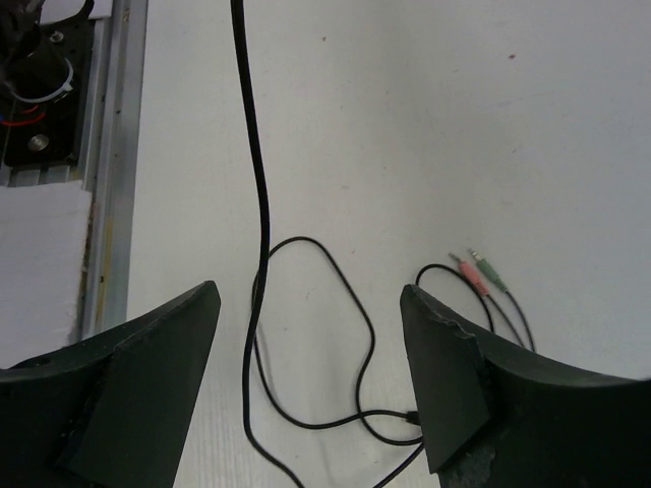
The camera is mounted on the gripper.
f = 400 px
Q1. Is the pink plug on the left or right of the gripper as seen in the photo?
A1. right

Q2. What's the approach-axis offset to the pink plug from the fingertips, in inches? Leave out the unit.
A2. 4.8

